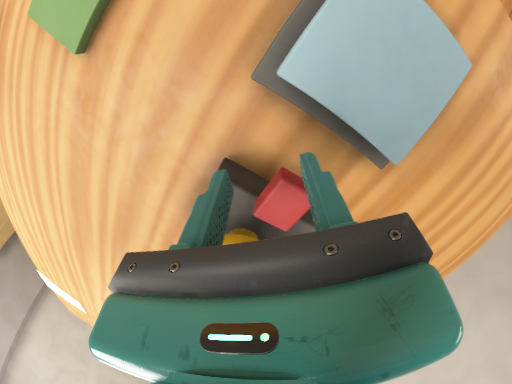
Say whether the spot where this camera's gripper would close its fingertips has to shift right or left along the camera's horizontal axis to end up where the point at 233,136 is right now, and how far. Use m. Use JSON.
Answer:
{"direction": "left", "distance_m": 0.029}

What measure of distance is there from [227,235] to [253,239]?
0.024 meters

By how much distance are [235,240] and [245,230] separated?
3.7 centimetres

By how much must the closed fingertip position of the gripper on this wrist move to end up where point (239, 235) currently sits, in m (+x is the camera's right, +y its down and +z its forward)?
(-0.021, 0.053, 0.039)

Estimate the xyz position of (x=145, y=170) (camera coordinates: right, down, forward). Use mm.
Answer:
(-138, -27, 242)

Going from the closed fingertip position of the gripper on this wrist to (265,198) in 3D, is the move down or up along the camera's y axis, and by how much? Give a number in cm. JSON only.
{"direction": "down", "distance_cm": 1.8}

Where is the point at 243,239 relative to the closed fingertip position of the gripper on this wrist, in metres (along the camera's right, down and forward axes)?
(-0.018, 0.056, 0.036)

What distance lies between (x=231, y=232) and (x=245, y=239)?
0.132 feet

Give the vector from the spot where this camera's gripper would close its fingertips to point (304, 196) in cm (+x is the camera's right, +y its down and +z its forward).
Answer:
(3.1, 1.7, 0.9)

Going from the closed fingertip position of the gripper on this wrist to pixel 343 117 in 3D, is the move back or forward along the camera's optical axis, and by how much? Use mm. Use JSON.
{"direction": "back", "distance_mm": 19}

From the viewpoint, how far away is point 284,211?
171mm

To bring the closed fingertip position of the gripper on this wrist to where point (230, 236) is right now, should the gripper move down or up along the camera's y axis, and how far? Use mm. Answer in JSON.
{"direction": "down", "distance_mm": 54}

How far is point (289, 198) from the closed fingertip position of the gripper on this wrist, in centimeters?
2.9

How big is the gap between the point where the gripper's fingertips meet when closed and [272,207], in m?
0.032

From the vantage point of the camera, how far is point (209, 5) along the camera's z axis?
0.134m

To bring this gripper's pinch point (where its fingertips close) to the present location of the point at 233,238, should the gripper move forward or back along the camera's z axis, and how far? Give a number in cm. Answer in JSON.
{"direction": "forward", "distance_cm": 3.6}

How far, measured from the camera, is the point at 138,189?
0.855 feet

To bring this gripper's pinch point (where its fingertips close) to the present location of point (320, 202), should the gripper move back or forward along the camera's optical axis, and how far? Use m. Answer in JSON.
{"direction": "back", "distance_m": 0.056}

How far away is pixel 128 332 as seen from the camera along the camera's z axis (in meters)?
0.045

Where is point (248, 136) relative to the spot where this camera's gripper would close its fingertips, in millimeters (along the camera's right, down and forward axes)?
(-14, -41, 54)
